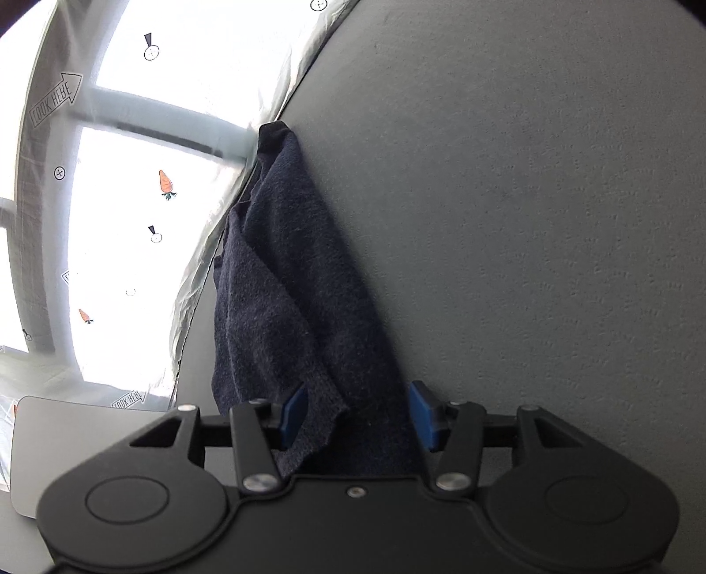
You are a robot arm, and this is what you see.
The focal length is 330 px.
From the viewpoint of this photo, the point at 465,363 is 14 centimetres away.
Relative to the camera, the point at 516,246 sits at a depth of 13 centimetres.
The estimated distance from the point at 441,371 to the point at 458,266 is 5 centimetres.
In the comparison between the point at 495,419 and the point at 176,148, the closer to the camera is the point at 495,419.
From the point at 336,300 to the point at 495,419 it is 13 centimetres.
